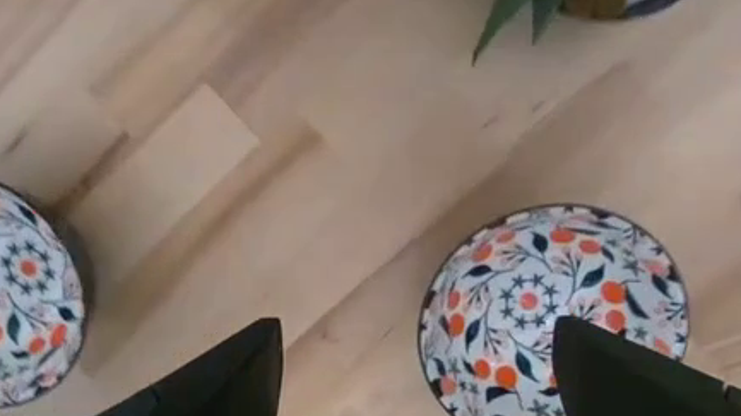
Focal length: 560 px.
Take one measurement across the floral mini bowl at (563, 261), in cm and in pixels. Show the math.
Actual size ≈ 12.1 cm
Opposite edges: (443, 406), (649, 236)
Size in the image = √((649 − 443)² + (406 − 236)²) = 267 px
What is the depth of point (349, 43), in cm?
27.9
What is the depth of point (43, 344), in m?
0.30
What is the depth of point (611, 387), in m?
0.09
